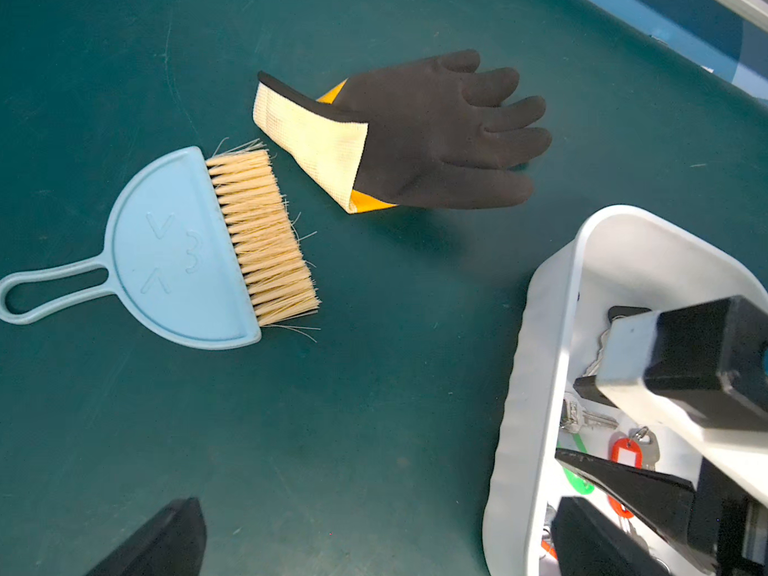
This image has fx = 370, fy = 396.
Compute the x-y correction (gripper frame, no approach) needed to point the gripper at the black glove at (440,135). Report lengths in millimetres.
To center the black glove at (440,135) on the tool axis, the gripper moves 42 millimetres to the right and 58 millimetres up.
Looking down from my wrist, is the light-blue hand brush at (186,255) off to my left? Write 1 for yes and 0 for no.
1
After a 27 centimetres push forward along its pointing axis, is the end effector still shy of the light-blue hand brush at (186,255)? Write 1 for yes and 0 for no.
0
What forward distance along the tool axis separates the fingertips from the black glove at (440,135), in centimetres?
The approach depth from the fingertips to the black glove at (440,135) is about 21.3 centimetres.
